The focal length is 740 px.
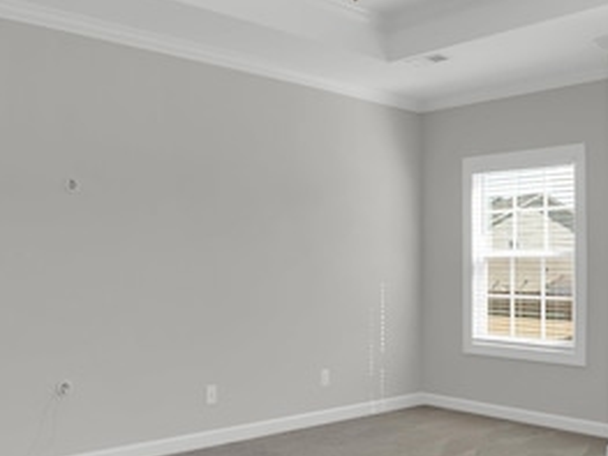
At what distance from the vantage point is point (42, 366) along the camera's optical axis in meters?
4.26

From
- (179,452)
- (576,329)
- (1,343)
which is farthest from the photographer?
(576,329)

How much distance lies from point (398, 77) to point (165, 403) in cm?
310

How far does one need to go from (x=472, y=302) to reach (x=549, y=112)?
5.50ft

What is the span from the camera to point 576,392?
5779 mm

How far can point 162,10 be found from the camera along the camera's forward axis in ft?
14.4

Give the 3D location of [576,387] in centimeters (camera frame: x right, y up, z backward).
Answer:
(208, -123, -578)

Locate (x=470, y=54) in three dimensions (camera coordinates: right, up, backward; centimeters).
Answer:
(116, 121, -538)

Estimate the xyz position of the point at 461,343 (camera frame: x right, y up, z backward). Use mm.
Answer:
(1355, -1015, -6518)

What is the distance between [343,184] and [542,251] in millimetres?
1684

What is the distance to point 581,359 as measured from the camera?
576 cm

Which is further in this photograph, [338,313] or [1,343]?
[338,313]

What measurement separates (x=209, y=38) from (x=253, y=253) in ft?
5.12

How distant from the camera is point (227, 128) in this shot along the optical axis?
535 cm

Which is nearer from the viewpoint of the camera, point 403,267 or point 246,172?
point 246,172

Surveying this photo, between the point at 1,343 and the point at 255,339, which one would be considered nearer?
the point at 1,343

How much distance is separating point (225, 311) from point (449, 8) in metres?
2.57

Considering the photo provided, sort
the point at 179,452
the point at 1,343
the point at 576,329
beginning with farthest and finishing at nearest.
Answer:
the point at 576,329
the point at 179,452
the point at 1,343

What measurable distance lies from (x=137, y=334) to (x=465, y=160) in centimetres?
335

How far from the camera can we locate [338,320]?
6.05 metres

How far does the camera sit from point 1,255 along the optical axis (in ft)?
13.6

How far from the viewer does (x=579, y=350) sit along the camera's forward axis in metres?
5.78

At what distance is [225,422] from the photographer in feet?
17.1
